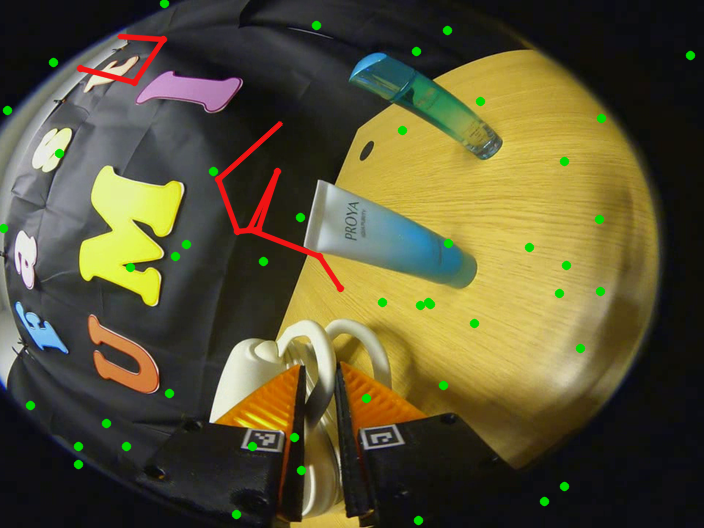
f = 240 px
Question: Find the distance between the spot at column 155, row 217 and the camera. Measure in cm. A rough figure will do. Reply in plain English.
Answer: The spot at column 155, row 217 sits 36 cm from the camera.

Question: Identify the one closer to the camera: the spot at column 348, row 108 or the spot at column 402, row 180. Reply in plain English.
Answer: Between the spot at column 348, row 108 and the spot at column 402, row 180, the one more in the foreground is the spot at column 402, row 180.

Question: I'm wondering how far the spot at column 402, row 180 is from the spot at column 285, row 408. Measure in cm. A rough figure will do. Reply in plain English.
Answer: The segment joining the spot at column 285, row 408 and the spot at column 402, row 180 has a length of 28 cm.

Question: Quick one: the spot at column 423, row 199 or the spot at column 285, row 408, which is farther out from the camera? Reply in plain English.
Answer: Comparing how far the spot at column 285, row 408 and the spot at column 423, row 199 are from the camera, the farther is the spot at column 423, row 199.

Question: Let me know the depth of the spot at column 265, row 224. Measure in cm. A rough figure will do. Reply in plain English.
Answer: The estimated depth of the spot at column 265, row 224 from the camera is 47 cm.

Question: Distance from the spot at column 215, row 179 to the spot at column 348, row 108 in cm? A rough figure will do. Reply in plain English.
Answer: A string stretched from the spot at column 348, row 108 to the spot at column 215, row 179 would measure 39 cm.

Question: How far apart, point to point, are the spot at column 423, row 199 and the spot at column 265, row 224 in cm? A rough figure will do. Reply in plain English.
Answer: The estimated distance from the spot at column 265, row 224 to the spot at column 423, row 199 is 35 cm.

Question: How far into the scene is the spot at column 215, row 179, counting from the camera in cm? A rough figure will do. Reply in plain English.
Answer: Looking through the camera, the spot at column 215, row 179 is about 40 cm away.

